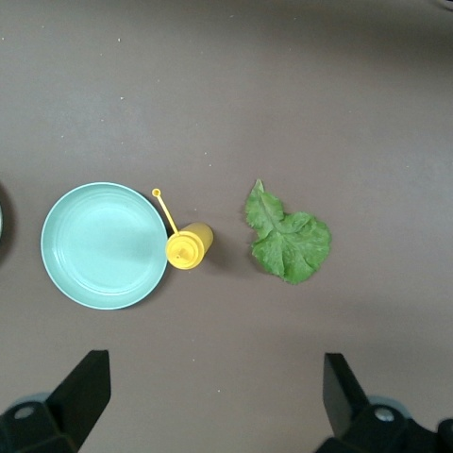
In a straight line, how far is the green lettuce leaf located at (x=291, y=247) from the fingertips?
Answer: 419 mm
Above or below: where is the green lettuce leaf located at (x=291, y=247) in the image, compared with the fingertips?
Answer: above
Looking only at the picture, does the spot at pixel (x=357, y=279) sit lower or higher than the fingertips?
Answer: higher
